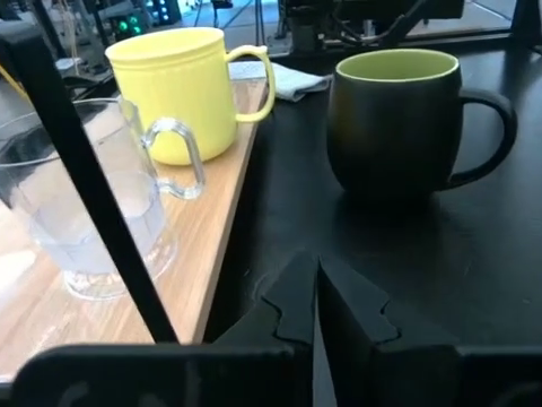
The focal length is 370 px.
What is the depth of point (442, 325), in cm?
20.2
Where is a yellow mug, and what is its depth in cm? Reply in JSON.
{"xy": [169, 63], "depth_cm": 24.6}
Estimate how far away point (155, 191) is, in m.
0.190
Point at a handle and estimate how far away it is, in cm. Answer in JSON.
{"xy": [167, 124], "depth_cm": 17.6}
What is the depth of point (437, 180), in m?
0.270
